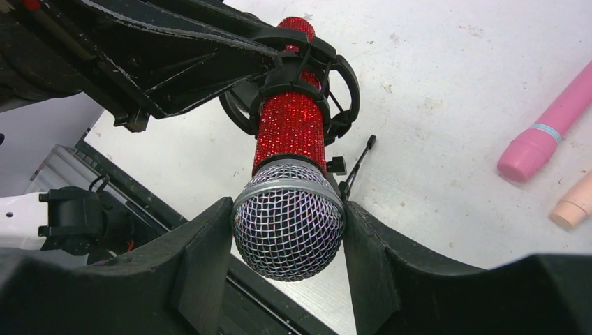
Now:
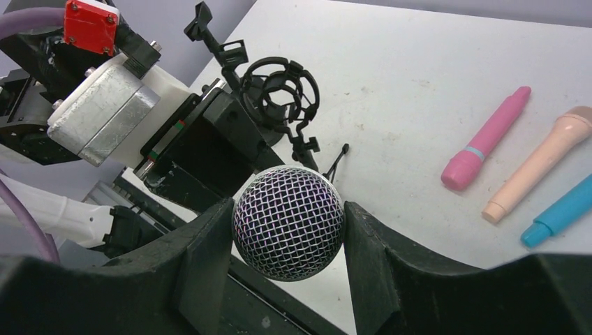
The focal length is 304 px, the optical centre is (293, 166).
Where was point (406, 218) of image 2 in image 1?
[446, 213]
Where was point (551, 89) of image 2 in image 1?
out of view
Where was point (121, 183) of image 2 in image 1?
[85, 148]
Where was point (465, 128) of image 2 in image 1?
[530, 96]
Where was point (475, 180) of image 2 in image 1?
[541, 168]
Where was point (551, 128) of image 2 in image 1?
out of view
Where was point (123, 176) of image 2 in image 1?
[86, 140]
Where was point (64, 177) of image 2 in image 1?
[7, 142]
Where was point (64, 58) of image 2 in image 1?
moved
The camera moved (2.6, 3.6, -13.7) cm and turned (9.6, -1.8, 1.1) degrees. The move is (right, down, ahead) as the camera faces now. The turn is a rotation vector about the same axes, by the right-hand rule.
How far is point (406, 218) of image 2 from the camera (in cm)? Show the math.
Same point in image 1: (446, 213)
Lens distortion: small
Without the rotation = (446, 213) rotated by (-9.6, 1.8, -1.1) degrees = (466, 265)
Parallax in x = 466 − 406 = 60 px
Pixels from centre = 466 − 293 = 173 px
Depth = (focal length × move right − pixels from centre × move ahead) ÷ parallax = (304 × 2.6 − 173 × (-13.7)) ÷ 60 = (790.4 − (-2370.1)) ÷ 60 = 3160.5 ÷ 60 = 52.7 cm
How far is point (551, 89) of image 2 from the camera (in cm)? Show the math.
Same point in image 1: out of view, so can't triangulate
Depth ≈ 53.6 cm
